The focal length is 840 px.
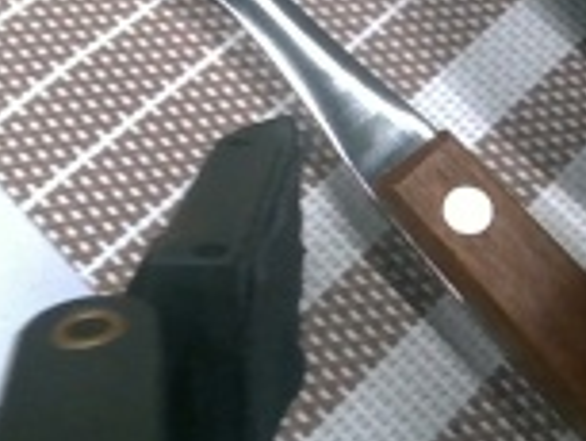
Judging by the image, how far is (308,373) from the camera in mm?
110

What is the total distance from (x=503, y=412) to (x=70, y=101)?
73 mm

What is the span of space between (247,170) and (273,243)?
0.40 inches

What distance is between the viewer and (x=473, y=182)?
0.091 metres

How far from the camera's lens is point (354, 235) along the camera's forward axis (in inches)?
4.42

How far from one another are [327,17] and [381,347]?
49 millimetres

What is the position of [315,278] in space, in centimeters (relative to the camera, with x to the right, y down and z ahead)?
(0.3, 0.7, 11.3)

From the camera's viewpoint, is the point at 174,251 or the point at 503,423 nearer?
the point at 174,251

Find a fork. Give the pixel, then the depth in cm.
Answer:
(346, 105), 9.9 cm

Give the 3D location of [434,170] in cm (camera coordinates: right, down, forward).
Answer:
(1.6, -0.6, 9.2)

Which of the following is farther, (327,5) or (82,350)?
(327,5)

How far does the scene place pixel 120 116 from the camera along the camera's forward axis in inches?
4.74

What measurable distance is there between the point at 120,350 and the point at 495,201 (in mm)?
45

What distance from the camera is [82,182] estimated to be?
118 millimetres

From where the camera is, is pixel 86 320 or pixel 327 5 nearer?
pixel 86 320

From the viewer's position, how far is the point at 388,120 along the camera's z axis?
98 millimetres

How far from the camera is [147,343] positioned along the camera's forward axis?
0.066m

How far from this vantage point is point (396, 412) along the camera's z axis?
10.8 centimetres
